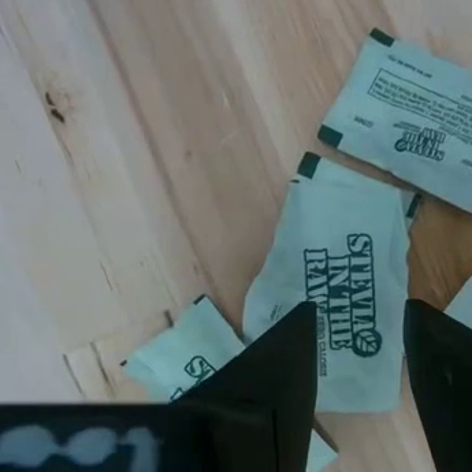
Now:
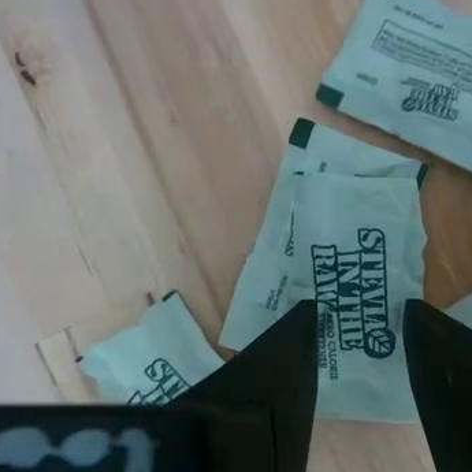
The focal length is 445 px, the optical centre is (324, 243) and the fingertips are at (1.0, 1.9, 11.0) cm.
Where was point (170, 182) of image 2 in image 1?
[184, 209]
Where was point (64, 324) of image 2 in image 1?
[89, 338]
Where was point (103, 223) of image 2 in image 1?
[123, 246]
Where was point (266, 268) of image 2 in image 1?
[272, 286]
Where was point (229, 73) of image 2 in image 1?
[240, 114]
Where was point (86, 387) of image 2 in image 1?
[110, 392]
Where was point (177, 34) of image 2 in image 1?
[192, 78]
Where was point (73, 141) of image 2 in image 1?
[96, 171]
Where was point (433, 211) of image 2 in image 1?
[422, 241]
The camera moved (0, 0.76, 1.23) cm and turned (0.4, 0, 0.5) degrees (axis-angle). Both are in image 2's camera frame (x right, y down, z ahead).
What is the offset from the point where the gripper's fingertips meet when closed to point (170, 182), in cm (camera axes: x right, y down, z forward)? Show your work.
Same point in image 1: (184, 209)
Lens distortion: small
Corrected for the turn = (184, 209) rotated by (-0.4, 0, -0.5) degrees = (184, 213)
Parallax in y = 213 - 182 = 31 px
Pixels from centre = 213 - 243 = -30 px
Depth = (focal length * move down - pixels from centre * move ahead) / parallax = (445 * 0.76 - (-30) * 1.23) / 31 = (338.2 - (-36.9)) / 31 = 375.1 / 31 = 12.1 cm
Right of the camera = (x - centre x) * depth / focal length = (170 - 324) * 12.1 / 445 = -4.2 cm
Down from the camera = (y - centre y) * depth / focal length = (182 - 243) * 12.1 / 445 = -1.7 cm
Offset = (right, down, depth) - fingertips = (-4.2, -1.7, 12.1) - (1.0, 1.9, 11.0) = (-5.2, -3.6, 1.1) cm
Is that point where the fingertips would close? no
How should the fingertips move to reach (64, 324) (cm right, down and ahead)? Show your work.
Same point in image 1: (89, 338)
Lens distortion: small
Corrected for the turn = (89, 338) rotated by (-0.4, 0, -0.5) degrees = (89, 343)
Parallax in x = 89 - 64 = 25 px
Pixels from centre = 89 - 324 = -235 px
Depth = (focal length * move right - pixels from centre * move ahead) / parallax = (445 * 0 - (-235) * 1.23) / 25 = (0 - (-289.05)) / 25 = 289.05 / 25 = 11.6 cm
Right of the camera: about -6.9 cm
Down from the camera: about 2.2 cm
Offset = (right, down, depth) - fingertips = (-6.9, 2.2, 11.6) - (1.0, 1.9, 11.0) = (-7.9, 0.3, 0.6) cm
Is that point where the fingertips would close? no
